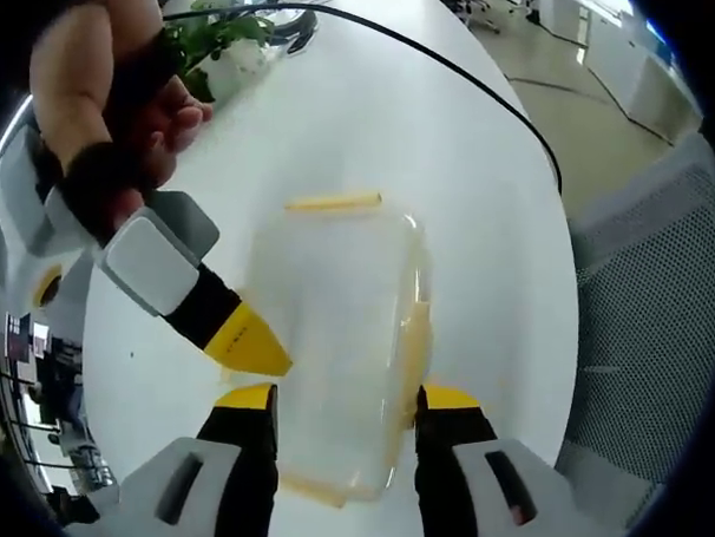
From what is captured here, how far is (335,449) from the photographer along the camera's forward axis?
173 millimetres

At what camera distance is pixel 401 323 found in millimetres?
189

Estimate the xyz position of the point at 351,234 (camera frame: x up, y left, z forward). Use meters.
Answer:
(0.031, 0.006, 0.226)

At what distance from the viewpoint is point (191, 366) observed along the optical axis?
250 millimetres

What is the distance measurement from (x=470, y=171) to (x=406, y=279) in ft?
0.398

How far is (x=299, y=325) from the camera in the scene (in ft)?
0.710

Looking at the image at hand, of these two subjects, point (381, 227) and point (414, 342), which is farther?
point (381, 227)

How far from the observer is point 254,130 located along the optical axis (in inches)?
13.82

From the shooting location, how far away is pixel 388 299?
0.649 feet

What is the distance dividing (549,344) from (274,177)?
0.337 metres

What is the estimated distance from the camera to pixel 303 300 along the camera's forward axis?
0.727ft

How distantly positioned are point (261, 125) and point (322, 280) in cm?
30.9

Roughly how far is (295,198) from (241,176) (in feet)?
0.410

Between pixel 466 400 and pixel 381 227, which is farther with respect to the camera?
pixel 381 227

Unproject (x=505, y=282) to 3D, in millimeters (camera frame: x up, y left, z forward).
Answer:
(-11, -116, 171)

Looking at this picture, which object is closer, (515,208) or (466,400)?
(466,400)

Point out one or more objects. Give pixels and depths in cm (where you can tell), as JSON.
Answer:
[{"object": "potted plant", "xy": [228, 38]}, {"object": "clear plastic container", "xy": [340, 327]}, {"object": "white table", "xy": [375, 126], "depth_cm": 26.2}, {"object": "mesh chair", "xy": [647, 315]}, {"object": "black cable", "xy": [461, 72]}]

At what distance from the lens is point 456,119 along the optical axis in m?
0.231
